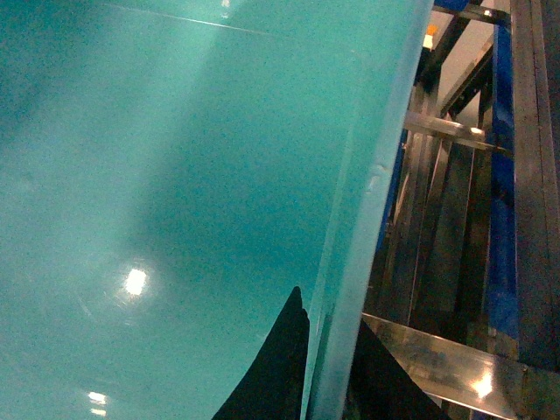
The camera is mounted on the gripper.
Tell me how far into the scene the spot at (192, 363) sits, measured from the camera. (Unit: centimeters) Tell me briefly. Depth: 14.8 cm.
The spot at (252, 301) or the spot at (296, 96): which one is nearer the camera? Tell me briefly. The spot at (252, 301), by the look of it.
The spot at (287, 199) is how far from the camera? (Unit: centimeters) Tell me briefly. Estimated at 16.7 cm.
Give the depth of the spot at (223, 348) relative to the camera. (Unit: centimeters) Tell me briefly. Looks like 15.0 cm.
